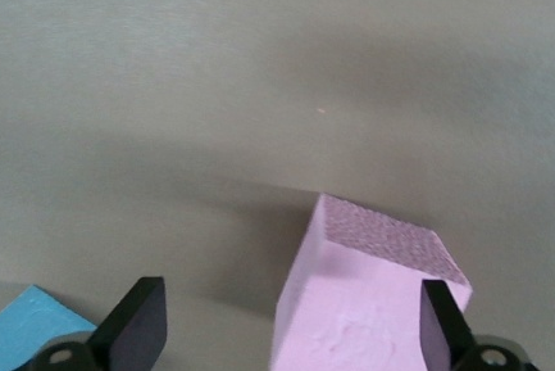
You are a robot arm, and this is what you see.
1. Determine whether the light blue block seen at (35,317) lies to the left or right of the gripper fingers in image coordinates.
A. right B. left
B. left
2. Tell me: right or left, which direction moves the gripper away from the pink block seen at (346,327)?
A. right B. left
B. left
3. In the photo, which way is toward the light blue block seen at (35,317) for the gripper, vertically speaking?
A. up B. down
B. down
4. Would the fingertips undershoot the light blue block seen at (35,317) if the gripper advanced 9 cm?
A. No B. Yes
A. No
